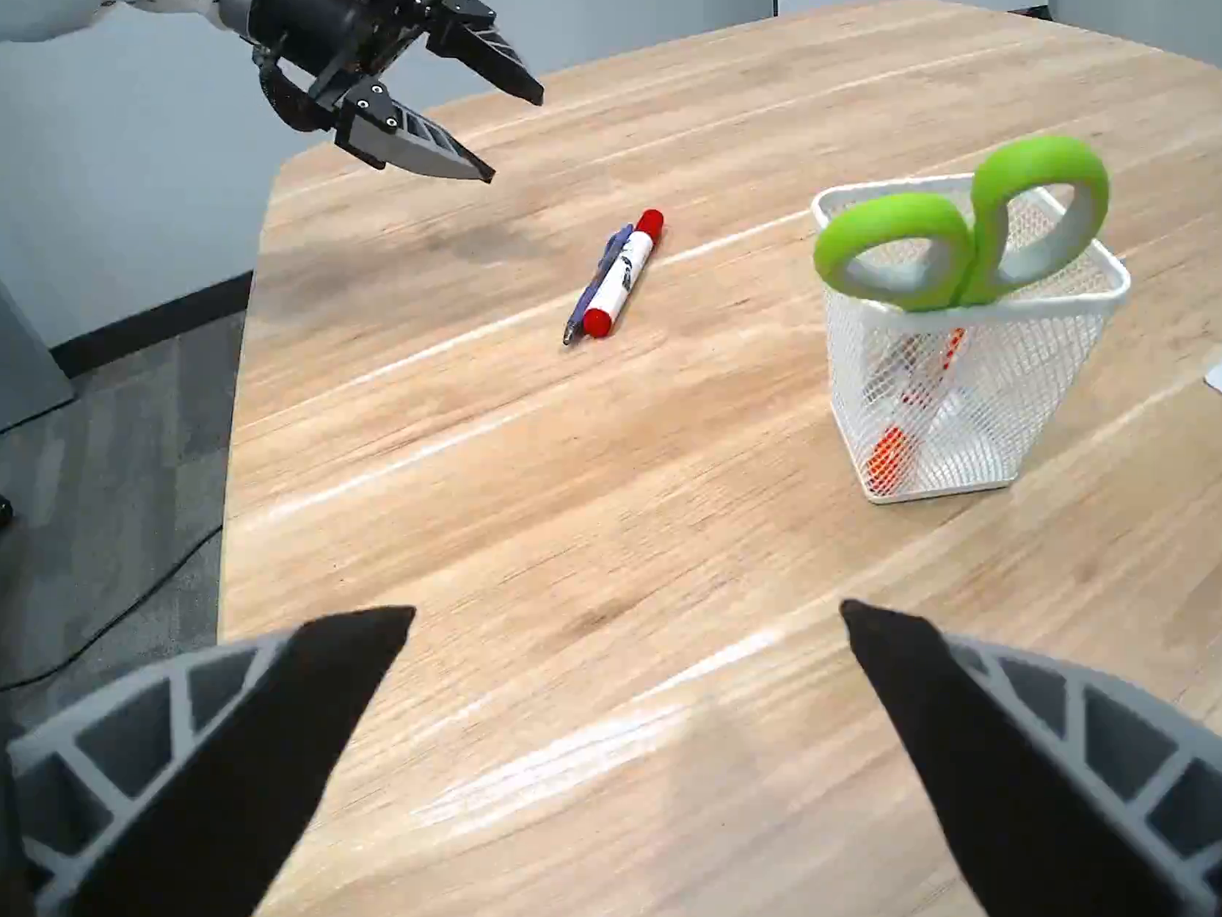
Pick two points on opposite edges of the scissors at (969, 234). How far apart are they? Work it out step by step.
Physical size: about 7.3 cm
Edges: (833, 288), (1108, 181)
Apparent size = sqrt((1108 - 833)^2 + (288 - 181)^2) = 295 px
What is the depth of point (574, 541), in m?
0.315
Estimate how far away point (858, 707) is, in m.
0.244
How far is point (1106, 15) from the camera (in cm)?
221.1
